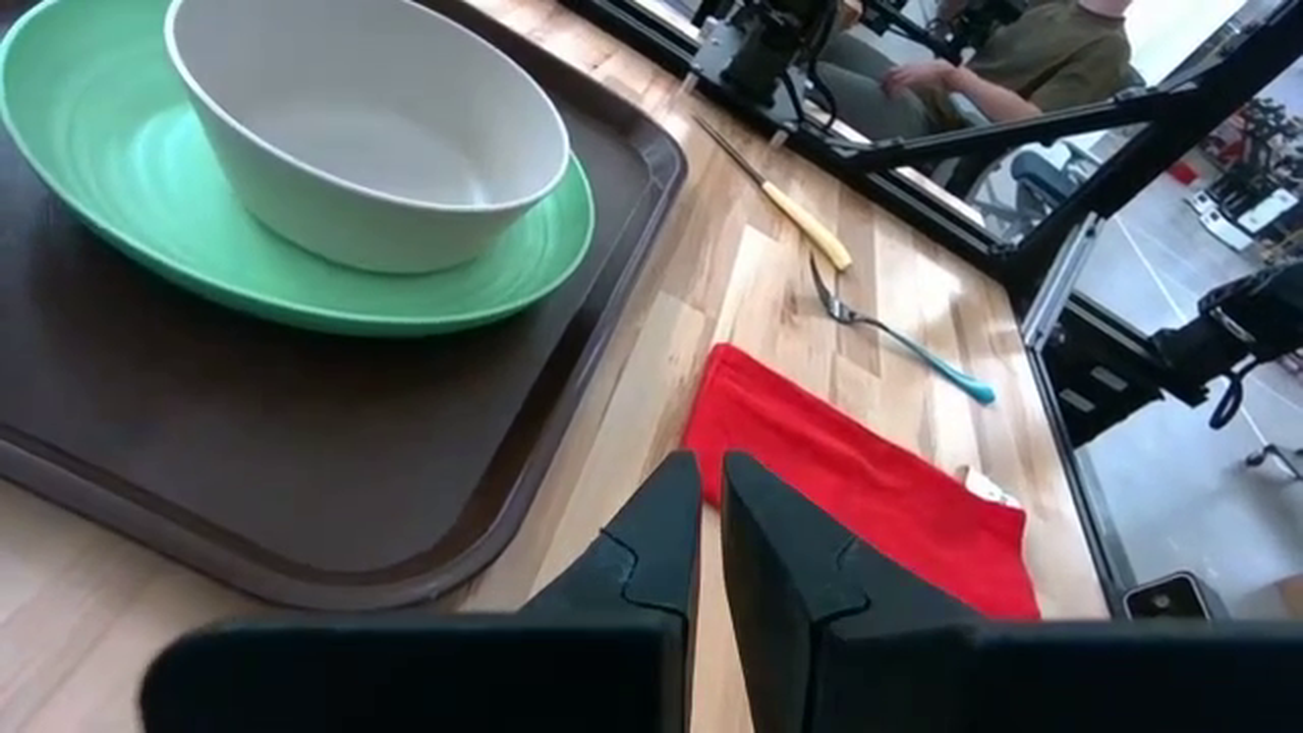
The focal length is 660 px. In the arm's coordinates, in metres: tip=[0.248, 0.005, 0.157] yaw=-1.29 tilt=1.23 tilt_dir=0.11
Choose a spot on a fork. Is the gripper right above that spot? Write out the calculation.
Fork: at (847, 316)
Spot straight below the gripper: below the picture
Gap right in the picture ≈ 0.226 m
Gap up in the picture ≈ 0.349 m
Picture right, in the arm's axes = (cos(yaw), sin(yaw)) = (cos(-1.29), sin(-1.29)) = (0.277, -0.961)
Picture up, in the arm's axes = (-sin(yaw), cos(yaw)) = (0.961, 0.277)
Move = gap right · picture right + gap up · picture up = 0.226 · (0.277, -0.961) + 0.349 · (0.961, 0.277) = (0.398, -0.121) m
New position = tip + move = (0.248, 0.005) + (0.398, -0.121) = (0.646, -0.116) m
Length of the move = √(0.398² + (-0.121)²) = 0.416 m
Lined up (within 0.02 m)? 0.416 ≥ 0.02, so no
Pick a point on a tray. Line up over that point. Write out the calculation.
Tray: at (314, 461)
Spot straight below the gripper: below the picture
Gap right in the picture ≈ -0.079 m
Gap up in the picture ≈ 0.093 m
Picture right, in the arm's axes = (cos(yaw), sin(yaw)) = (cos(-1.29), sin(-1.29)) = (0.277, -0.961)
Picture up, in the arm's axes = (-sin(yaw), cos(yaw)) = (0.961, 0.277)
Move = gap right · picture right + gap up · picture up = -0.079 · (0.277, -0.961) + 0.093 · (0.961, 0.277) = (0.067, 0.102) m
New position = tip + move = (0.248, 0.005) + (0.067, 0.102) = (0.315, 0.107) m
Length of the move = √(0.067² + 0.102²) = 0.122 m
Lined up to begin with (within 0.02 m)? 0.122 ≥ 0.02, so no
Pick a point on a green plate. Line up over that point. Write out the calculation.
Green plate: at (102, 123)
Spot straight below the gripper: below the picture
Gap right in the picture ≈ -0.215 m
Gap up in the picture ≈ 0.212 m
Picture right, in the arm's axes = (cos(yaw), sin(yaw)) = (cos(-1.29), sin(-1.29)) = (0.277, -0.961)
Picture up, in the arm's axes = (-sin(yaw), cos(yaw)) = (0.961, 0.277)
Move = gap right · picture right + gap up · picture up = -0.215 · (0.277, -0.961) + 0.212 · (0.961, 0.277) = (0.144, 0.265) m
New position = tip + move = (0.248, 0.005) + (0.144, 0.265) = (0.392, 0.270) m
Length of the move = √(0.144² + 0.265²) = 0.302 m
Lined up to begin with (within 0.02 m)? 0.302 ≥ 0.02, so no
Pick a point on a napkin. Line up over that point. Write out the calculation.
Napkin: at (947, 532)
Spot straight below the gripper: below the picture
Gap right in the picture ≈ 0.257 m
Gap up in the picture ≈ 0.162 m
Picture right, in the arm's axes = (cos(yaw), sin(yaw)) = (cos(-1.29), sin(-1.29)) = (0.277, -0.961)
Picture up, in the arm's axes = (-sin(yaw), cos(yaw)) = (0.961, 0.277)
Move = gap right · picture right + gap up · picture up = 0.257 · (0.277, -0.961) + 0.162 · (0.961, 0.277) = (0.227, -0.202) m
New position = tip + move = (0.248, 0.005) + (0.227, -0.202) = (0.475, -0.197) m
Length of the move = √(0.227² + (-0.202)²) = 0.304 m
Lined up to begin with (within 0.02 m)? 0.304 ≥ 0.02, so no
